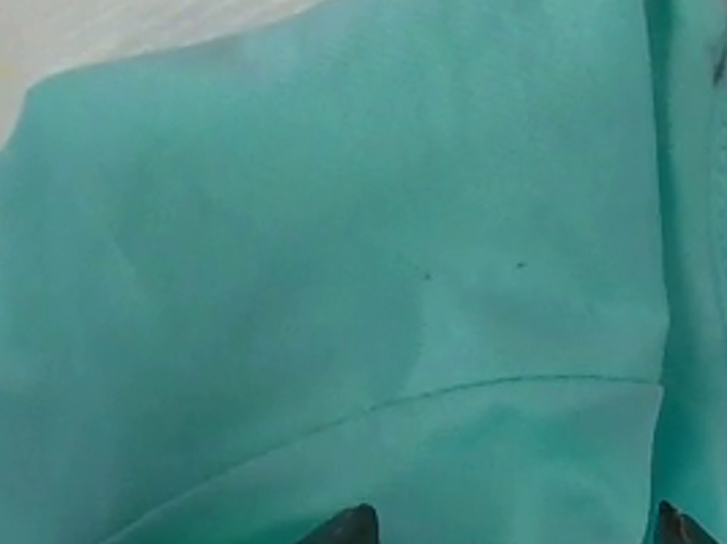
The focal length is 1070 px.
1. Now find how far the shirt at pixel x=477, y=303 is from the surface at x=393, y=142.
approx. 3.2 centimeters
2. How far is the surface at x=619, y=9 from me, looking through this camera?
approx. 17.8 centimeters
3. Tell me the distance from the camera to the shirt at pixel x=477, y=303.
approx. 19.6 centimeters
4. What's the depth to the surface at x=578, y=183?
approx. 18.6 centimeters
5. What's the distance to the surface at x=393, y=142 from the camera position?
approx. 19.8 centimeters
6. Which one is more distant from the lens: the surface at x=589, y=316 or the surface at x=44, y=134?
the surface at x=44, y=134
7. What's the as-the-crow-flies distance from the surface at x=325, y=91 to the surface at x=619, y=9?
approx. 5.5 centimeters
